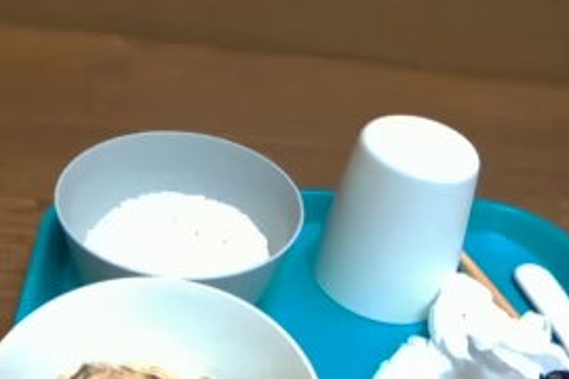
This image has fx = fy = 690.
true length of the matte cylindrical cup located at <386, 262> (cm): 10.1
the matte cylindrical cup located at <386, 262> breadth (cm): 6.2
